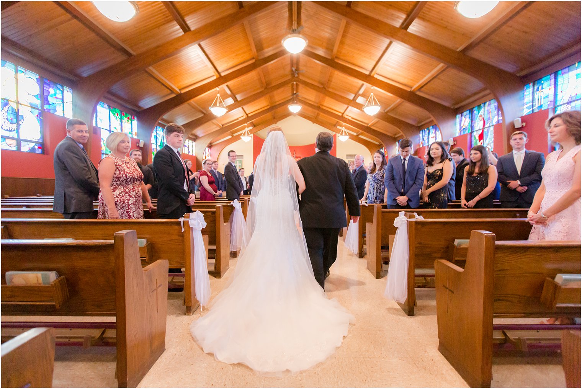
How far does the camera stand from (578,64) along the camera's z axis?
5.21 meters

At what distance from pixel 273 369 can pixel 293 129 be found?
643 inches

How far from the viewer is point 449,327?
5.28 ft

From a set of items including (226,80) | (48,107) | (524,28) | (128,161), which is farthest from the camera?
(226,80)

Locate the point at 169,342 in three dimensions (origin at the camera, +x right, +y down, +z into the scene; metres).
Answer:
(-0.78, 0.95, 1.83)

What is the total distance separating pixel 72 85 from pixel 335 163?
703 centimetres

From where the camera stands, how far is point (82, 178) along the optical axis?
7.83 feet

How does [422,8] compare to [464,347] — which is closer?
[464,347]

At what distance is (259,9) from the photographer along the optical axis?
19.7 feet

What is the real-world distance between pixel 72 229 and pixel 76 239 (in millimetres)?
73

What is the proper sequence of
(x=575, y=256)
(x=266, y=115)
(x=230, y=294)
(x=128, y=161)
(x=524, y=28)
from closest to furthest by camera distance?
1. (x=575, y=256)
2. (x=230, y=294)
3. (x=128, y=161)
4. (x=524, y=28)
5. (x=266, y=115)

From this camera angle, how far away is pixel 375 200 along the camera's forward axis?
14.3 ft

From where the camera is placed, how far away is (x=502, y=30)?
5.25 m

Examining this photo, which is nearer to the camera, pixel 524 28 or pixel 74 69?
pixel 524 28

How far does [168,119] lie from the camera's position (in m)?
10.8

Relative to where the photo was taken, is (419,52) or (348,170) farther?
(419,52)

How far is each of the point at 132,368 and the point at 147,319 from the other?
0.73ft

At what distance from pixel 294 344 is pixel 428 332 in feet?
3.20

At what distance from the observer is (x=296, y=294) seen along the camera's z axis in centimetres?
198

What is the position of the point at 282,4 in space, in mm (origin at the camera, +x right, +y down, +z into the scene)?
(-183, -4227, 6305)

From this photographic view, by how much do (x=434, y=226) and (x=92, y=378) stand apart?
2.40 m

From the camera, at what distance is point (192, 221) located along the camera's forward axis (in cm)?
221

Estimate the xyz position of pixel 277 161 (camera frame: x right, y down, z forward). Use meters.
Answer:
(-0.10, -0.26, 2.22)
